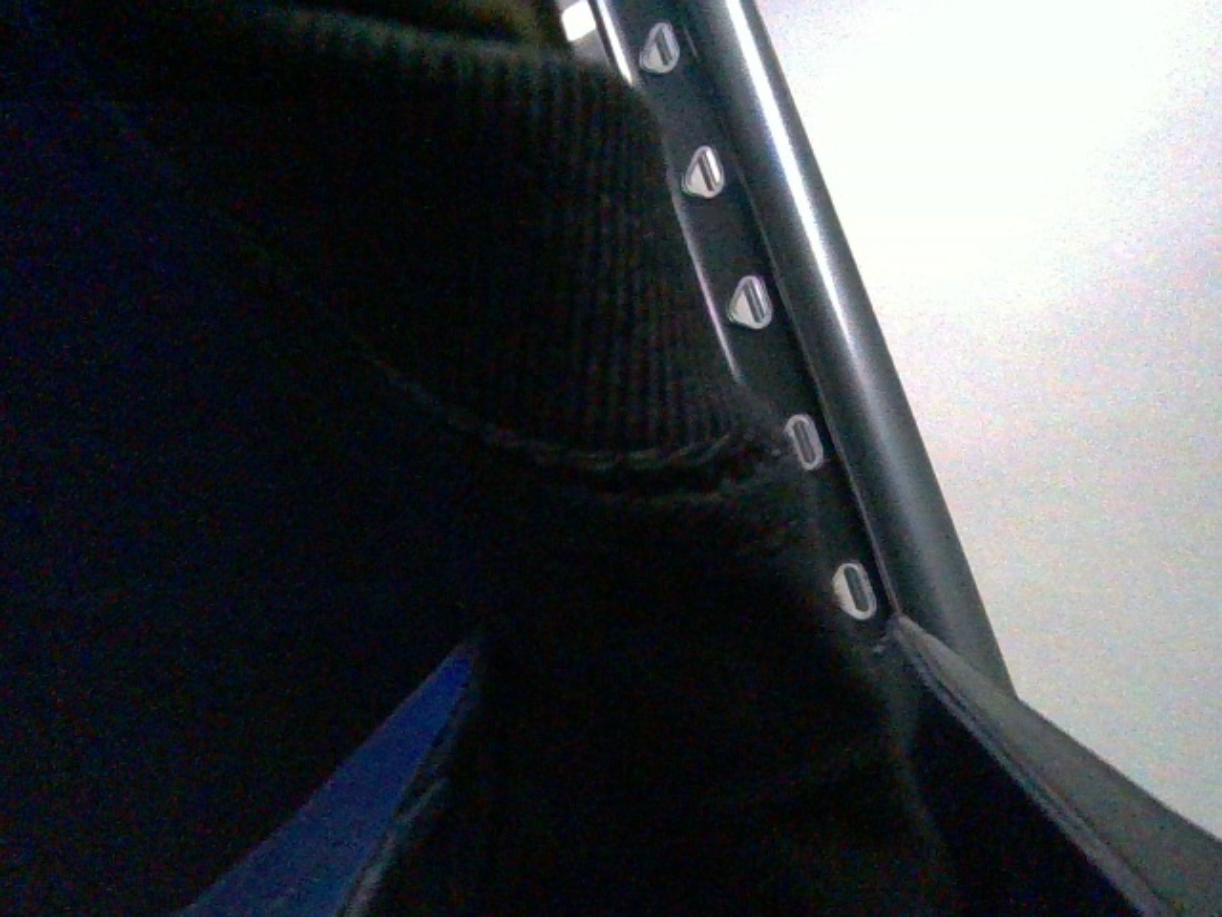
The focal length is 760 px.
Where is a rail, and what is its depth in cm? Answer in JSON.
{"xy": [812, 344], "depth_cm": 24.2}
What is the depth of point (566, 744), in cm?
7.9
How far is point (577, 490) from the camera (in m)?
0.066
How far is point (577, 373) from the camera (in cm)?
6.4
